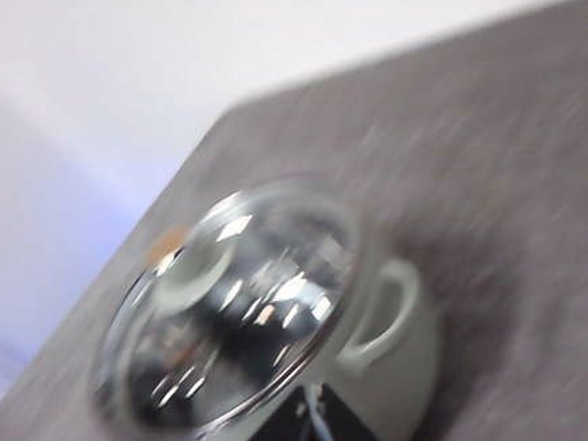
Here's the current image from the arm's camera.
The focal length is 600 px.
Along the gripper's pointing direction, the pot at x=263, y=328 lies ahead of the fingertips by 342 mm.
The side offset from the fingertips to the pot at x=263, y=328 works out to 40 mm left.
